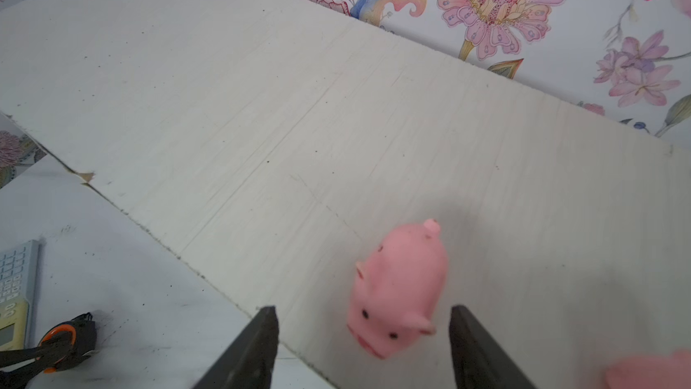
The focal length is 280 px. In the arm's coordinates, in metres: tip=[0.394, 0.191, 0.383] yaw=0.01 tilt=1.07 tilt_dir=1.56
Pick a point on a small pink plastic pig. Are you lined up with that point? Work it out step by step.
Small pink plastic pig: at (400, 278)
Where the gripper would land if it went straight down: (358, 321)
Offset right in the picture ≈ 0.015 m
Offset up in the picture ≈ 0.012 m
Picture right, in the arm's axes = (cos(yaw), sin(yaw)) = (cos(0.01), sin(0.01)) = (1.000, 0.010)
Picture up, in the arm's axes = (-sin(yaw), cos(yaw)) = (-0.010, 1.000)
Move = offset right * picture right + offset up * picture up = 0.015 * (1.000, 0.010) + 0.012 * (-0.010, 1.000) = (0.015, 0.012) m
Target = tip + move = (0.394, 0.191) + (0.015, 0.012) = (0.409, 0.203) m
Distance to move = sqrt(0.015^2 + 0.012^2) = 0.019 m
Lined up (within 0.02 m)? 0.019 < 0.02, so yes
